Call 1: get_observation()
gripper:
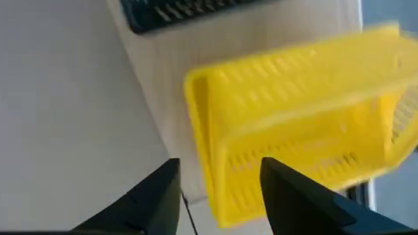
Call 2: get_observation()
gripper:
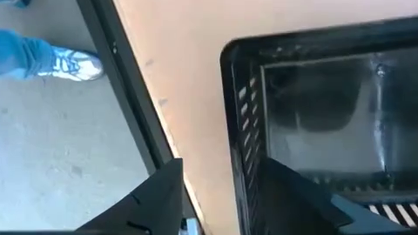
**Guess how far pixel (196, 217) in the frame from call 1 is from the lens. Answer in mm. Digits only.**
321

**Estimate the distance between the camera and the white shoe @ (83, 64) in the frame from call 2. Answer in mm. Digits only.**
795

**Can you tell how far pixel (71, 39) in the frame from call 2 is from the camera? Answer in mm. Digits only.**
800

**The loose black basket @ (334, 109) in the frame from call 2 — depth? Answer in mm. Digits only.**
149

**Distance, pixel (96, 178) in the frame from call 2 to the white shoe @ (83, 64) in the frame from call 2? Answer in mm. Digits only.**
372

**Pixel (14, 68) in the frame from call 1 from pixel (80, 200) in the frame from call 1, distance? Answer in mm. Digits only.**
137

